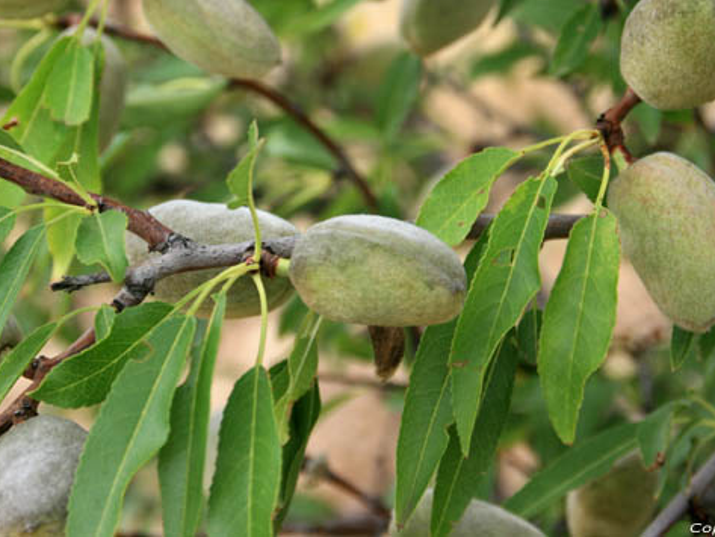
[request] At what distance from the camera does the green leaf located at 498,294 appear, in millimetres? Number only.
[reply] 332
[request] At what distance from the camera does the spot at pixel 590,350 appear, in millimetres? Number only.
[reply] 327
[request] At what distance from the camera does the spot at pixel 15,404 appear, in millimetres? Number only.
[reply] 330
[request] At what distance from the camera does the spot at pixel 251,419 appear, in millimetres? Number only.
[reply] 322
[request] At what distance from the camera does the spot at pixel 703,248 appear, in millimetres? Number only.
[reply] 332
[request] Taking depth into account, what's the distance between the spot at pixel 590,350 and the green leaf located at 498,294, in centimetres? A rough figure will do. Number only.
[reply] 2
